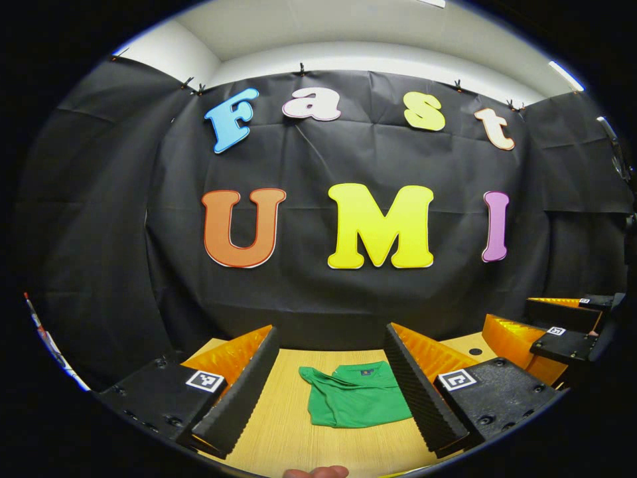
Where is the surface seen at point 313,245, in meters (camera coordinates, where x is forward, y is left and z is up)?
(0.645, 0.015, -0.024)

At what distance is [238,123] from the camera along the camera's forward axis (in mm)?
681

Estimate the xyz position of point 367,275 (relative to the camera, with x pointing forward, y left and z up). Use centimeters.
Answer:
(63.0, -14.9, -12.9)

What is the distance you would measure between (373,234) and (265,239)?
0.337m

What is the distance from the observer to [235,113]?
0.678 meters

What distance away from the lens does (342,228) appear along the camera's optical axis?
640 millimetres

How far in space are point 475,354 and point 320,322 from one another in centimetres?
55.5

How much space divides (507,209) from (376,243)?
0.563 meters

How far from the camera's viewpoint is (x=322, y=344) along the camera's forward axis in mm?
637

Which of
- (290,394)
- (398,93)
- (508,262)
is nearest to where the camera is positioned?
(290,394)

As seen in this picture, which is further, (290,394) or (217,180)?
(217,180)

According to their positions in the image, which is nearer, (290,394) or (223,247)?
(290,394)

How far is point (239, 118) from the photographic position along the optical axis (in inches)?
26.83

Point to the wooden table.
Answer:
(282,425)

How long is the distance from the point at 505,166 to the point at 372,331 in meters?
0.916

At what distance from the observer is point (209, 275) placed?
64.8cm

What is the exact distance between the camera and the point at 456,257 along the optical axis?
619 millimetres

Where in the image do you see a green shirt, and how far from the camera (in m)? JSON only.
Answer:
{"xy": [355, 397], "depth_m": 0.378}

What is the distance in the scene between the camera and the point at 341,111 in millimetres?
665
